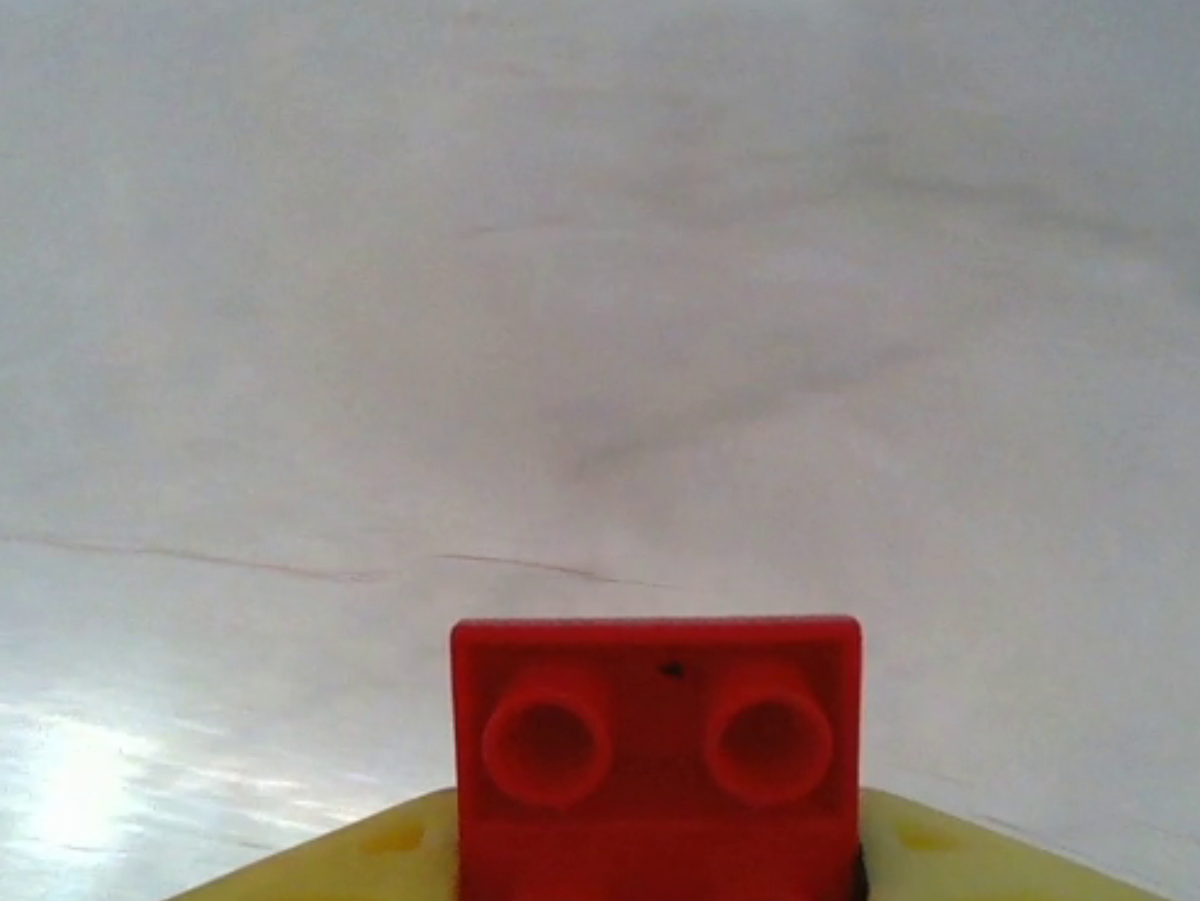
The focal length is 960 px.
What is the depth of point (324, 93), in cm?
14.1
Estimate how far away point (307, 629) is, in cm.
15.5
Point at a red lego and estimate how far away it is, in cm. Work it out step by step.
Position in the image: (660, 899)
Edges: (461, 841), (858, 841)
Span in the image = 858 - 461 = 397 px
Actual span ≈ 3.1 cm
Distance = focal length · actual span / span in the image = 960 · 3.1 / 397 = 7.5 cm
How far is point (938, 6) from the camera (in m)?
0.153
